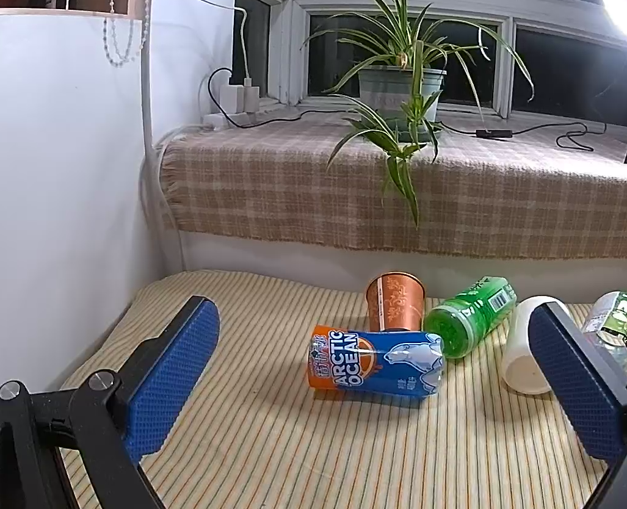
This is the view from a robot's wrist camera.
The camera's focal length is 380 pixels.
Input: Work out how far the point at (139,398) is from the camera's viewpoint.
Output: Depth: 0.074 m.
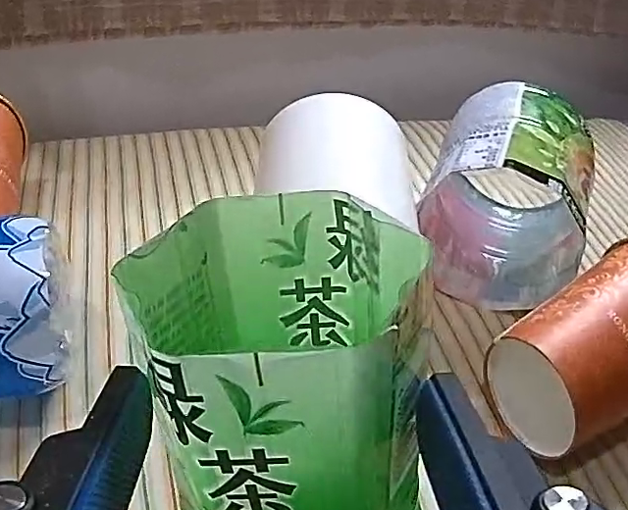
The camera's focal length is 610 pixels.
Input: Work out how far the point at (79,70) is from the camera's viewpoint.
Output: Depth: 0.344 m.
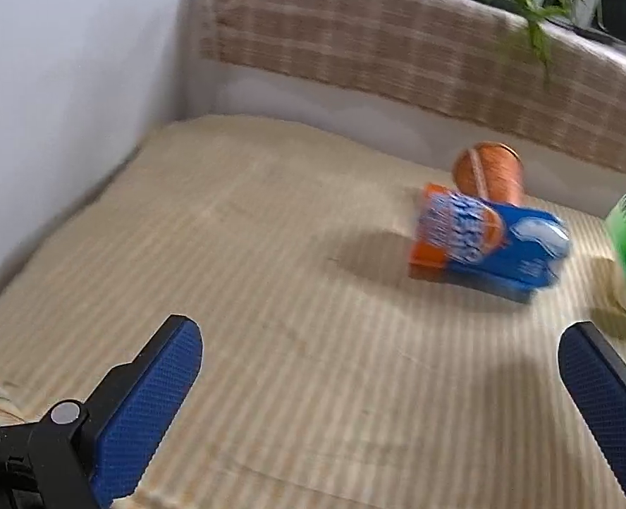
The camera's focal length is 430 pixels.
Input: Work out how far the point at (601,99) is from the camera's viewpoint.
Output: Depth: 0.395 m.
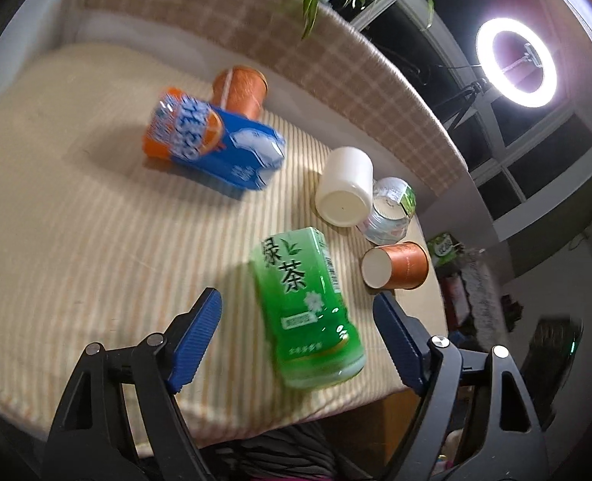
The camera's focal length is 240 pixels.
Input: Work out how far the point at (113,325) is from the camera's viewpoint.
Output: Depth: 0.114 m.
